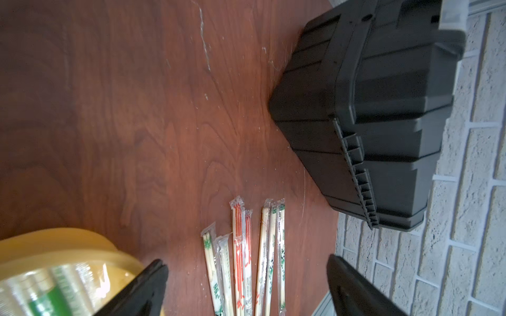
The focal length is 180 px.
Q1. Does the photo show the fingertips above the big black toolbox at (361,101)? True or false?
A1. False.

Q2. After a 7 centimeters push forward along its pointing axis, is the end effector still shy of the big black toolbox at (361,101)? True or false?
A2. true

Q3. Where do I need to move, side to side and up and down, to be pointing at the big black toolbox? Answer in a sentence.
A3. Shift 10.5 centimeters right and 5.9 centimeters up.

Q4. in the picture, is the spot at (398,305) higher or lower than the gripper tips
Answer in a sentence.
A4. In the picture, the spot at (398,305) appears lower than the gripper tips.

